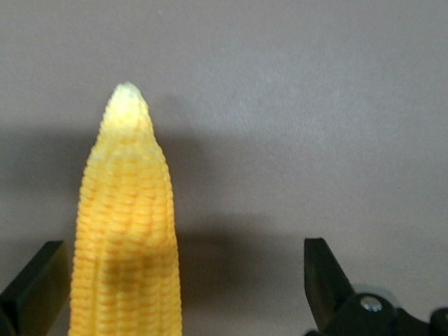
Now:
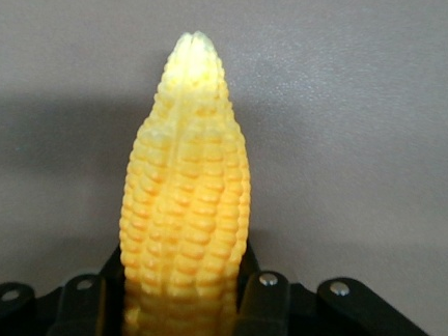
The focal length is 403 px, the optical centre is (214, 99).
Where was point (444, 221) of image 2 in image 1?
[352, 223]
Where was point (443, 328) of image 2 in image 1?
hidden
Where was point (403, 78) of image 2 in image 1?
[314, 108]
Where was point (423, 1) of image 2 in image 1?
[327, 47]
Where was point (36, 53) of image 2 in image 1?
[17, 98]
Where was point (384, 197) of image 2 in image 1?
[302, 205]
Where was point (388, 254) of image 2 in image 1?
hidden
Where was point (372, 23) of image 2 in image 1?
[287, 65]
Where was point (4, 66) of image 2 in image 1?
out of view
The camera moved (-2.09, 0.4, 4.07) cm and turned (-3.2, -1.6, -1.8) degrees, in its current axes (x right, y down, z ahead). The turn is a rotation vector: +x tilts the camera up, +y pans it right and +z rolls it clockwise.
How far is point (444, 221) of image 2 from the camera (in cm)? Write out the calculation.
Same point in image 1: (352, 223)
Lens distortion: small
With the camera's turn undone = (352, 223) rotated by (3.2, 1.6, 1.8) degrees = (359, 204)
Disparity in x = 359 - 444 = -85 px
Pixels from centre = 359 - 214 = 145 px
Depth = (focal length * move right - pixels from centre * move ahead) / disparity = (403 * (-2.09) - 145 * 4.07) / (-85) = (-842.27 - 590.15) / (-85) = -1432.42 / (-85) = 16.9 cm
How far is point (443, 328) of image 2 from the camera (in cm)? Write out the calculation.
Same point in image 1: hidden, so can't triangulate
Depth by eye: about 16.5 cm
